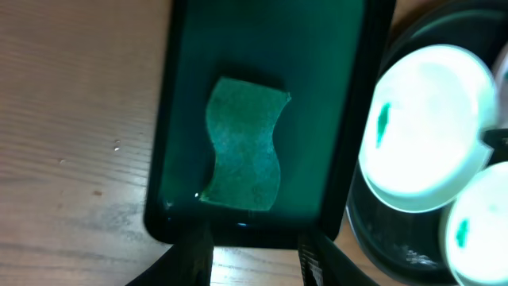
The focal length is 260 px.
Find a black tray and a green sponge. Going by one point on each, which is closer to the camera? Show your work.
Black tray: pixel (300, 47), depth ≈ 25.5 cm
Green sponge: pixel (246, 103), depth ≈ 22.6 cm
Depths: 22.6 < 25.5
Closer: green sponge
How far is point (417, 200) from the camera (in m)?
0.308
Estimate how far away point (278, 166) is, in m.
0.247
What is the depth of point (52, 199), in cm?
23.2
